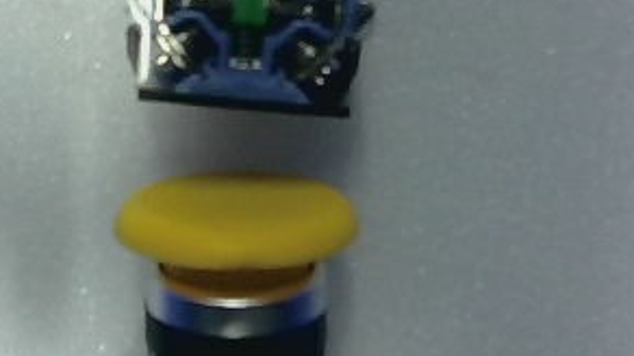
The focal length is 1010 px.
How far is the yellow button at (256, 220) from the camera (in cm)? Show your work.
True size ≈ 3.9 cm
Edges: (115, 225), (354, 217)
Apparent size = sqrt((354 - 115)^2 + (225 - 217)^2) = 239 px
Depth = focal length * true size / apparent size = 1010 * 3.9 / 239 = 16.5 cm
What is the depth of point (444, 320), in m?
0.18
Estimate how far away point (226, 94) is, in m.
0.15
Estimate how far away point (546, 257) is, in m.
0.18
